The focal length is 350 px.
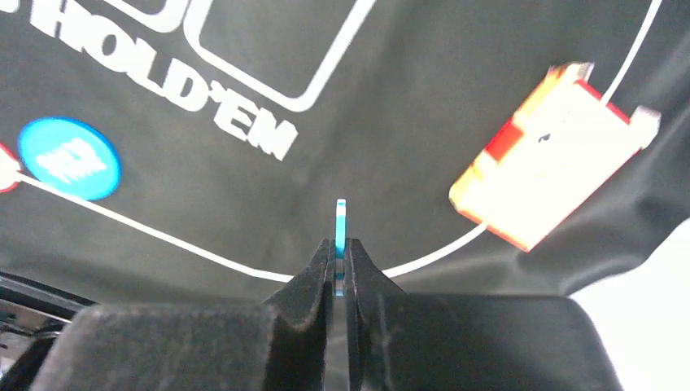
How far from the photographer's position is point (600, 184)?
9.02 inches

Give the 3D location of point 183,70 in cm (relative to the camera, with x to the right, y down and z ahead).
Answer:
(-8.8, -6.9, 18.9)

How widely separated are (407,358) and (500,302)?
0.011m

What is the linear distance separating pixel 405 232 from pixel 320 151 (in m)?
0.084

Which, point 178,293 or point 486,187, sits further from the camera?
point 178,293

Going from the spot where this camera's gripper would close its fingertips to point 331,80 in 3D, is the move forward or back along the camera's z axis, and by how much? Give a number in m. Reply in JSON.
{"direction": "forward", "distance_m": 0.046}

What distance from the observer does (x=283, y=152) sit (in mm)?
216

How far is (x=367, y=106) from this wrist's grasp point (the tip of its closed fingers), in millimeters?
91

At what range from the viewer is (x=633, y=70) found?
0.199 meters

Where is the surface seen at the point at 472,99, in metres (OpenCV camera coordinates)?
(0.073, -0.058, 0.204)

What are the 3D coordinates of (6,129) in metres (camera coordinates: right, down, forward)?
(-0.194, -0.040, 0.201)

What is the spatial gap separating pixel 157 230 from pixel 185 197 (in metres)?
0.036

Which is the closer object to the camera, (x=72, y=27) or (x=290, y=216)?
(x=72, y=27)

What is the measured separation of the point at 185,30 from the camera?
0.179 m

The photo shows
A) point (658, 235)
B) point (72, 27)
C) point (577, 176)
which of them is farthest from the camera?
point (658, 235)

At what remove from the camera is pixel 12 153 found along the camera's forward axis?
20.8 cm

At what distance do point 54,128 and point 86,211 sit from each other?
0.058 metres

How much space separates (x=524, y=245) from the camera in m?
0.232

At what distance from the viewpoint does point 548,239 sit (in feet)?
0.812

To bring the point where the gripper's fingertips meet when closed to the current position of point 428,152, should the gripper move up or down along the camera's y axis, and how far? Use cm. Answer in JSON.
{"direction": "up", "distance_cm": 4.8}

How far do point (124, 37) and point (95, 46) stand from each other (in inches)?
0.64

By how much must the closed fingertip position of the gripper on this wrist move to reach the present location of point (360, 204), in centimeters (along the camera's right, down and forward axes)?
(1.1, -1.5, 8.7)

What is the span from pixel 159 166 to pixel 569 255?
281 millimetres

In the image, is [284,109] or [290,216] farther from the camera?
[290,216]

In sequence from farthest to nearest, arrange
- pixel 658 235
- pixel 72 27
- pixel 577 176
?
pixel 658 235, pixel 577 176, pixel 72 27

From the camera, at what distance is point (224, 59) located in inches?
7.37

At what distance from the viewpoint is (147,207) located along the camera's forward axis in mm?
231
